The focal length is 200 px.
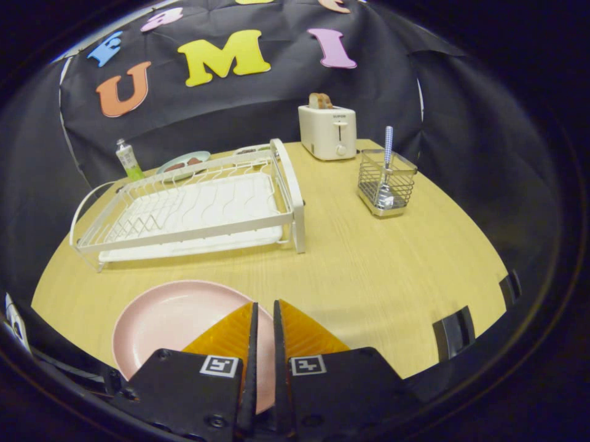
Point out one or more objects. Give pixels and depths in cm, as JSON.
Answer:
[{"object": "metal spoon", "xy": [386, 169], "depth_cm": 28.1}, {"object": "light wood table", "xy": [372, 276], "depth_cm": 22.8}, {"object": "small green-and-white tube", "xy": [128, 159], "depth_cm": 45.3}, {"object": "round pale pink plate", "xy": [169, 325], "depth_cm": 16.8}]

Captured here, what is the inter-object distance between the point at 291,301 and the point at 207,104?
31.94 inches

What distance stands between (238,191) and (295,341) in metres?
0.379

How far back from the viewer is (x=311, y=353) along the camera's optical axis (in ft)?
0.250

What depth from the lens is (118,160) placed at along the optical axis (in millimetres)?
610

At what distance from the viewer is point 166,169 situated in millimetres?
586

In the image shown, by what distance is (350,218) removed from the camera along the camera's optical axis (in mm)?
328

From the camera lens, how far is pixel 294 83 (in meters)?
0.589

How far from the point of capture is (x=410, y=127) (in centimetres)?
73.3

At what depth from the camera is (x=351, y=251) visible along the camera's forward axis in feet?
0.876

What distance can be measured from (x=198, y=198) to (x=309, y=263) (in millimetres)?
299

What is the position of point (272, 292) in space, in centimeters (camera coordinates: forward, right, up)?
(21.7, -2.4, -9.6)

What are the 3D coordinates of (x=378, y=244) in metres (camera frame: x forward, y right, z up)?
(0.274, 0.125, -0.038)

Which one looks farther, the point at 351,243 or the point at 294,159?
the point at 294,159

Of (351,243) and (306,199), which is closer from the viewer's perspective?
(351,243)

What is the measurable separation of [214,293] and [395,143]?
99.0 cm

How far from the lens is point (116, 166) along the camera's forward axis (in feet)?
2.049

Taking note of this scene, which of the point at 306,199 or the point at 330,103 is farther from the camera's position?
the point at 330,103
